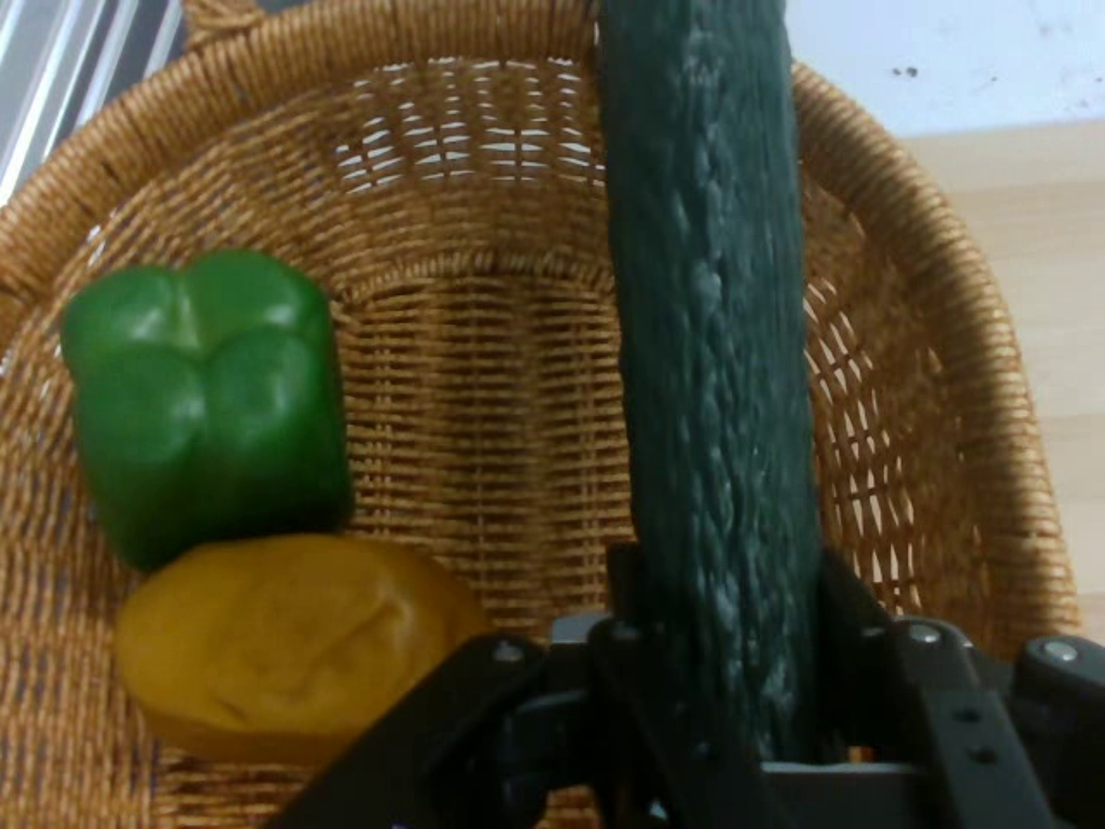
Which is further off, the basket at (468,399) or the cucumber at (708,346)? The basket.
the green bell pepper at (208,406), width
Measure in cm. 6.0 cm.
What is the distance between the camera and the green bell pepper at (208,406) (cm)? 23.2 cm.
